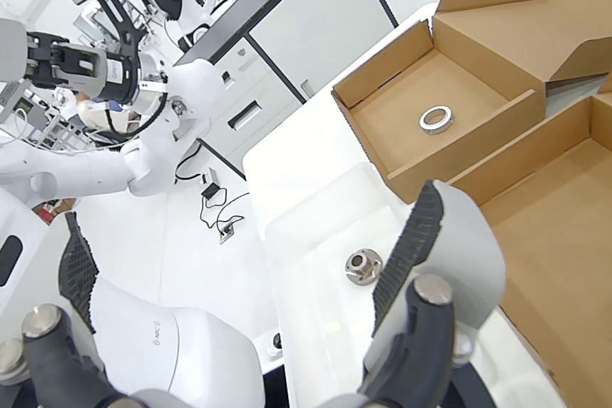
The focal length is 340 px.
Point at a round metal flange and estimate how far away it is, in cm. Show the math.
Location: (433, 128)
Edge pixels: (421, 127), (452, 112)
Size in the image = √((452 − 421)² + (127 − 112)²) = 34 px
Actual size ≈ 5.2 cm
Distance = focal length × actual size / size in the image = 340 × 5.2 / 34 = 52.0 cm
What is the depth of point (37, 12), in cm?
521.3
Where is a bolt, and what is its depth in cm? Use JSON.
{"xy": [43, 318], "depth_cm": 7.8}
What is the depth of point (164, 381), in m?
0.470
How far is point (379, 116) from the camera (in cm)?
67.0
